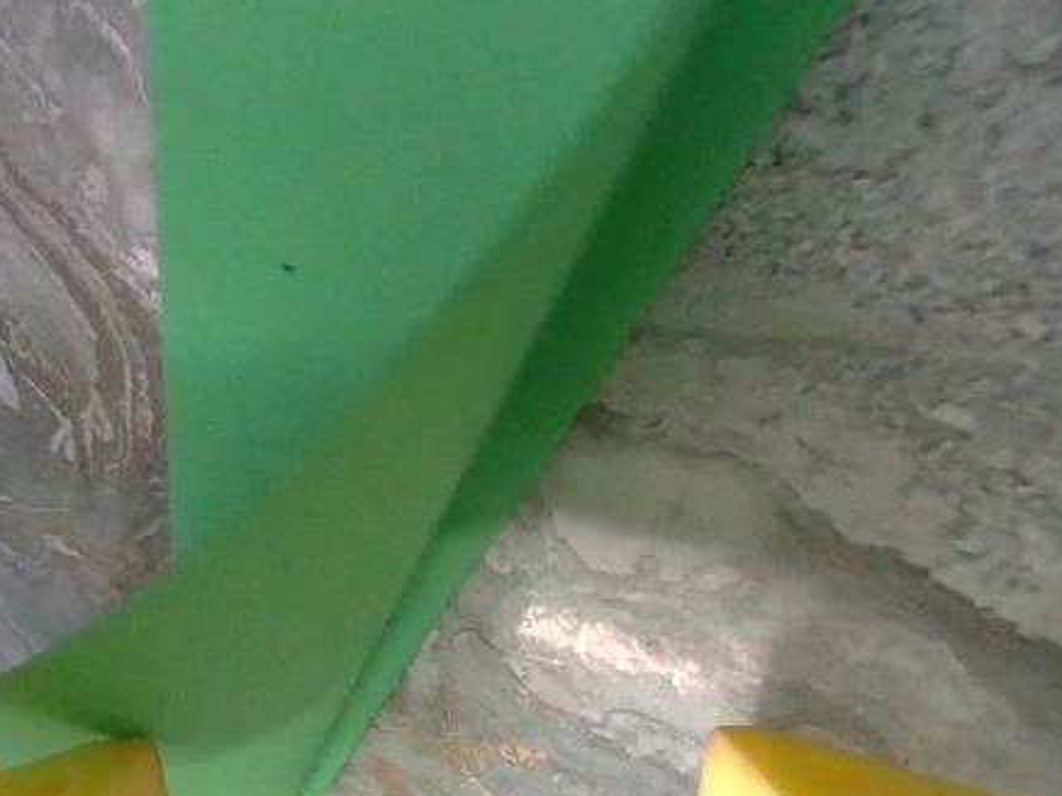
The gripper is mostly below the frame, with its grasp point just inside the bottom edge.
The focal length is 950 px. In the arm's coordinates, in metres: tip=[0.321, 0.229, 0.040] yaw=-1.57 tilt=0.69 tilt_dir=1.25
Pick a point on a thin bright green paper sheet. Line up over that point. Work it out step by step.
Thin bright green paper sheet: at (466, 76)
Going straight down, the gripper lands at: (562, 678)
Gap right in the picture ≈ -0.010 m
Gap up in the picture ≈ 0.067 m
Picture right, in the arm's axes = (cos(yaw), sin(yaw)) = (cos(-1.57), sin(-1.57)) = (0.001, -1.000)
Picture up, in the arm's axes = (-sin(yaw), cos(yaw)) = (1.000, 0.001)
Move = gap right × picture right + gap up × picture up = -0.010 × (0.001, -1.000) + 0.067 × (1.000, 0.001) = (0.067, 0.010) m
New position = tip + move = (0.321, 0.229) + (0.067, 0.010) = (0.388, 0.239) m
Distance to move = √(0.067² + 0.010²) = 0.068 m
Lined up before moving (within 0.02 m)? 0.068 ≥ 0.02, so no
